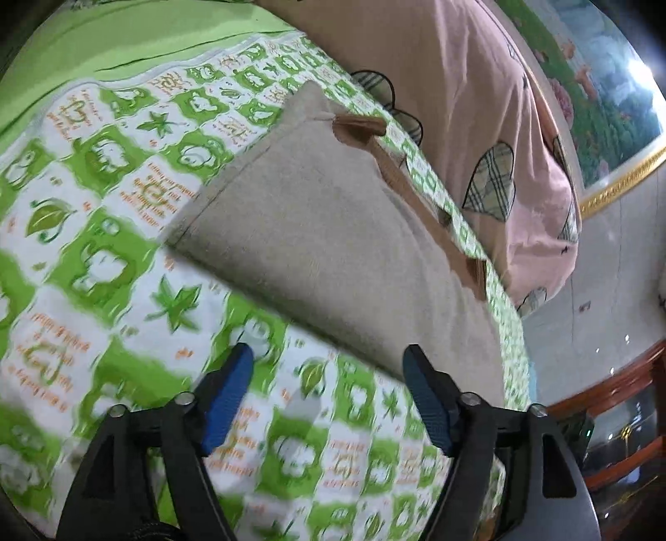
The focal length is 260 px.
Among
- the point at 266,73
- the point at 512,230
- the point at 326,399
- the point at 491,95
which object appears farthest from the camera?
the point at 512,230

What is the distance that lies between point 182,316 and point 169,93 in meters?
0.184

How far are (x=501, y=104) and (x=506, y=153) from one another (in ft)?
0.432

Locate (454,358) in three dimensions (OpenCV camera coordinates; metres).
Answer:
(0.146, 0.094, 0.262)

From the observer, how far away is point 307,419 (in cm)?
13.3

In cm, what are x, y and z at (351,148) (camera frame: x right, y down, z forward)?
(2.7, -14.7, 26.3)

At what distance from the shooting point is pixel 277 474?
10.4 centimetres

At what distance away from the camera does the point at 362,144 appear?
28.6 centimetres

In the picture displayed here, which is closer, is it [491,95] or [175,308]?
[175,308]

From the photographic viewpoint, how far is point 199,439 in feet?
0.187

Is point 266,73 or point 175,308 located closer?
point 175,308

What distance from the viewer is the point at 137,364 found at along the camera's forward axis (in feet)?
0.272

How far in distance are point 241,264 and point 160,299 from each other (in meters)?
0.050

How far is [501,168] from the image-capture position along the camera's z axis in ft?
1.640

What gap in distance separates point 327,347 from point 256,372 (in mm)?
58

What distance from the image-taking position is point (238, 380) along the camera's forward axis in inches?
3.53

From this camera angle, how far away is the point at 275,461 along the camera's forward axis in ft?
0.351
